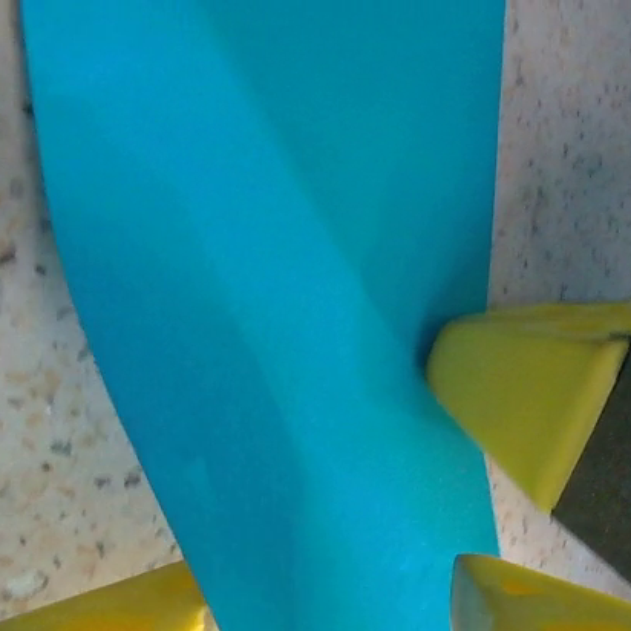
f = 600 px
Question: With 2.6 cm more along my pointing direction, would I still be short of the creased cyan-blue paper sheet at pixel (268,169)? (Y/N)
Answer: Y

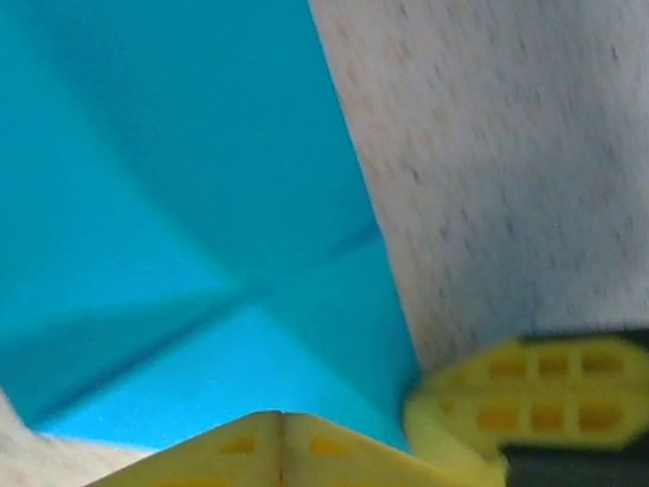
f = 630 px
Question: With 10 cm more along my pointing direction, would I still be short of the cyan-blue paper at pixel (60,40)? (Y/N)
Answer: N

